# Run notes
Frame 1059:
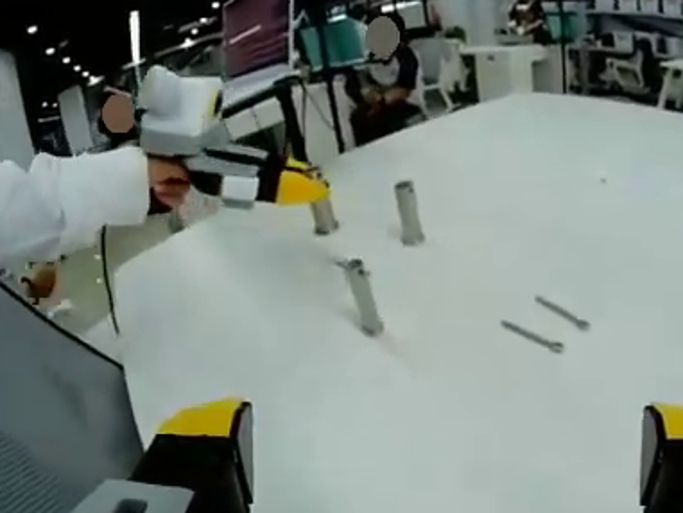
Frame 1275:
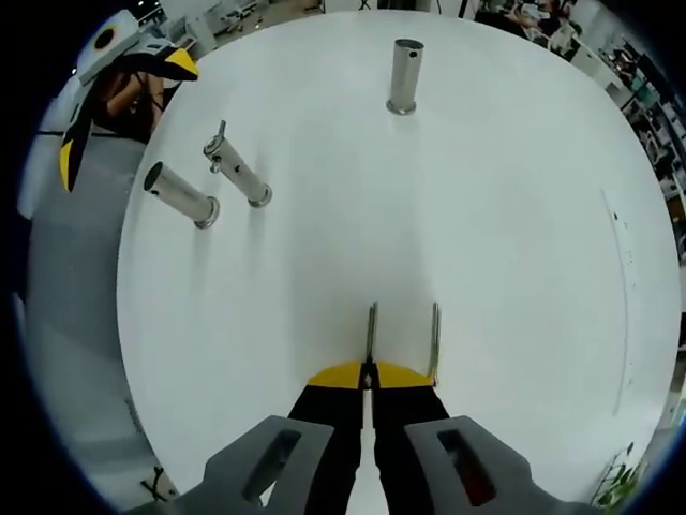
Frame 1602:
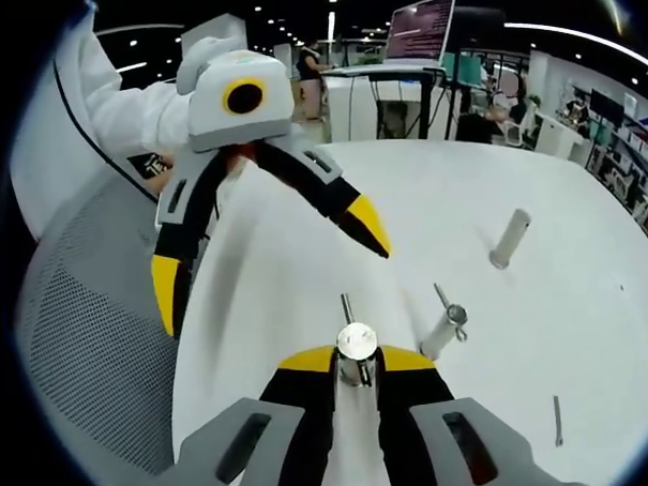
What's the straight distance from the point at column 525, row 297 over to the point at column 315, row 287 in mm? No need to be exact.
210 mm

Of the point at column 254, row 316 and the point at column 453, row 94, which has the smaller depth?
the point at column 254, row 316

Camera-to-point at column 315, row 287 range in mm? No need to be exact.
201 mm

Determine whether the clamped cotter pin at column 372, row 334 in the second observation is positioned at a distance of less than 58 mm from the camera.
no

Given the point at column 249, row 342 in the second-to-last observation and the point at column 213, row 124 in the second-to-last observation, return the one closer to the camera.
the point at column 249, row 342 in the second-to-last observation

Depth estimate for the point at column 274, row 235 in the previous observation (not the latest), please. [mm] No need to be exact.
141 mm

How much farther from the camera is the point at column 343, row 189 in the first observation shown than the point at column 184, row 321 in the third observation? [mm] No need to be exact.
395 mm

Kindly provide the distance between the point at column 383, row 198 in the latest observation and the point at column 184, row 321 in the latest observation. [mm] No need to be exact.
275 mm

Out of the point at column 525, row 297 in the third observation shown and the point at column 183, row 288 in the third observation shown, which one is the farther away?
the point at column 525, row 297 in the third observation shown

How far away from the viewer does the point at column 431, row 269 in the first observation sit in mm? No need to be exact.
349 mm

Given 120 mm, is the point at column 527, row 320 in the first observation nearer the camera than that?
no

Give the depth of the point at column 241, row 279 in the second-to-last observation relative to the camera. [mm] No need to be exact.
137 mm

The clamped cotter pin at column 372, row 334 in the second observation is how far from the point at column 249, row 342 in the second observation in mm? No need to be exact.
78 mm

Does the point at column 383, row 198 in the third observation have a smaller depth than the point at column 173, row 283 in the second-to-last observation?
no

